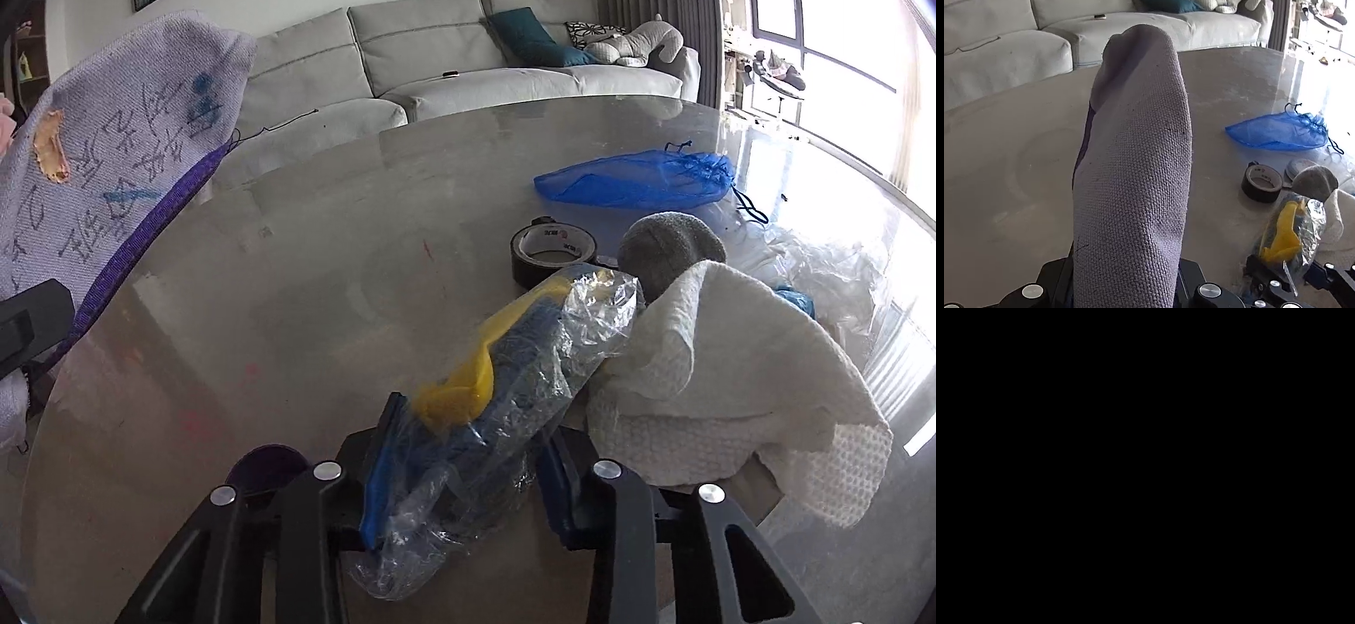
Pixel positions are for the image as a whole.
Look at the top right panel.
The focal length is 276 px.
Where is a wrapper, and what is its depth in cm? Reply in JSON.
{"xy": [1292, 229], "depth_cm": 18.0}
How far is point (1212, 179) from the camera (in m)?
0.307
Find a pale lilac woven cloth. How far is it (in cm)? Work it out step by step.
Position in the image: (1135, 166)
Edges: (1073, 201), (1185, 222)
Size in the image = √((1185 − 1073)² + (222 − 201)²) = 114 px
Actual size ≈ 3.7 cm
Distance from the camera = focal length × actual size / size in the image = 276 × 3.7 / 114 = 9.0 cm
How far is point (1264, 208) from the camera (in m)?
0.265
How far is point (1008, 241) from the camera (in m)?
0.251
